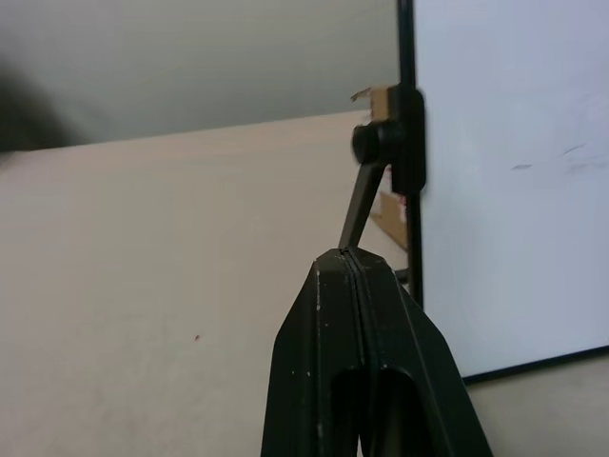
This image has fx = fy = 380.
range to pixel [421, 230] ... 13.6 centimeters.
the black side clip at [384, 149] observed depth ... 12.4 centimeters.
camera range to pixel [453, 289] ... 14.4 centimeters.
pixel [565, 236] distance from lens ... 14.4 centimeters.
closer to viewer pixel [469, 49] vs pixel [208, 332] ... Pixel [469, 49].
